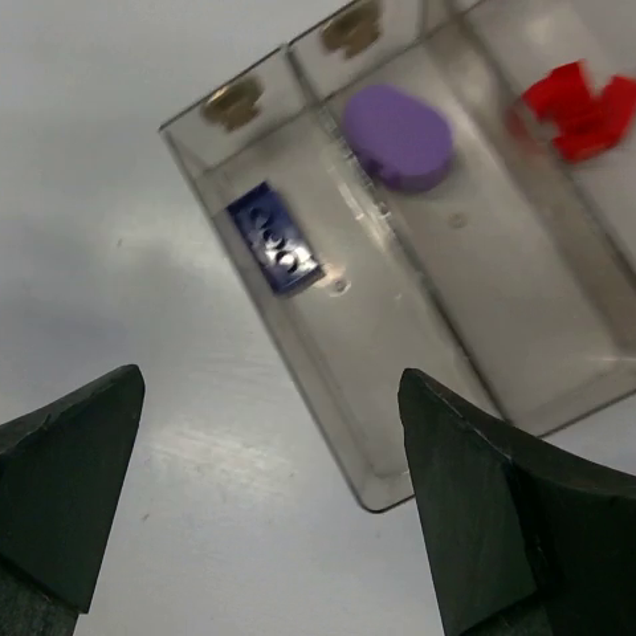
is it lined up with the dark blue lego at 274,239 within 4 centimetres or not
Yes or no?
No.

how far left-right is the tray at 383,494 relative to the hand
Right: 5.5 centimetres.

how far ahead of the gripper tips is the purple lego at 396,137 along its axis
Approx. 16.9 centimetres.

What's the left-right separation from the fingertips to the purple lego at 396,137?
Right: 6.2 centimetres.

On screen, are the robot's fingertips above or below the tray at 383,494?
Above.

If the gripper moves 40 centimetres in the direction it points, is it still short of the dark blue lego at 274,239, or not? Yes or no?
No.

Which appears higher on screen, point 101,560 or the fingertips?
The fingertips.

